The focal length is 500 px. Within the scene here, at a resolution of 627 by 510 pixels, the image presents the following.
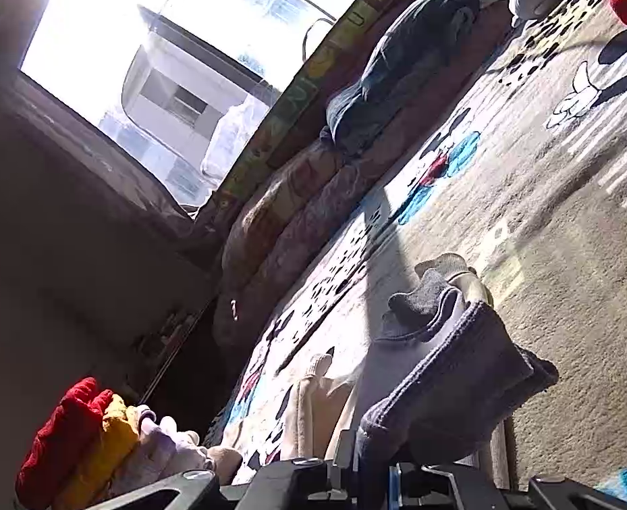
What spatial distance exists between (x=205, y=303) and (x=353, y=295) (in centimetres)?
152.0

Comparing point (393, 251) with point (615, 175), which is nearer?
point (615, 175)

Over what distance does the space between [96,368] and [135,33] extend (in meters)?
1.52

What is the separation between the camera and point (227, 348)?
171.4 centimetres

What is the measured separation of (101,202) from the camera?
1.98 meters

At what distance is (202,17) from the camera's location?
5.951 feet

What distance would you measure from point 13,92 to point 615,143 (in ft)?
7.57

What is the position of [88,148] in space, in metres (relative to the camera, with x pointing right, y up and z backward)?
(-0.920, 0.453, -1.887)

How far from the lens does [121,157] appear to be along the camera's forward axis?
193.9cm

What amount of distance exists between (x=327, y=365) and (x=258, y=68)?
1560 millimetres

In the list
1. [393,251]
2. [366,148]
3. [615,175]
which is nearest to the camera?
[615,175]

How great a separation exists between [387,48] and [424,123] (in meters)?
0.26

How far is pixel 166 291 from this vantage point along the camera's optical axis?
2204mm

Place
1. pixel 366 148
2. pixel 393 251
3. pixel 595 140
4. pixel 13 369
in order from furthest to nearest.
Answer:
1. pixel 13 369
2. pixel 366 148
3. pixel 393 251
4. pixel 595 140

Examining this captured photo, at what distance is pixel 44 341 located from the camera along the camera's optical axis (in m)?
2.19

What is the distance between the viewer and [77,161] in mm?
1863

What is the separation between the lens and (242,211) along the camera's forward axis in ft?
5.98

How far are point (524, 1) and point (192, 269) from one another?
1674 mm

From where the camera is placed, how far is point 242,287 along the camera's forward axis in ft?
5.58

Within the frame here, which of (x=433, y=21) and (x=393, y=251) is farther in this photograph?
(x=433, y=21)

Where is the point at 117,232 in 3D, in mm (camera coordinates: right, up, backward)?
(-868, 119, -2118)

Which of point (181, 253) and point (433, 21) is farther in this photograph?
point (181, 253)

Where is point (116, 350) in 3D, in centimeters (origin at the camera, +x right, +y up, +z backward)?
(-100.0, -45.2, -236.7)
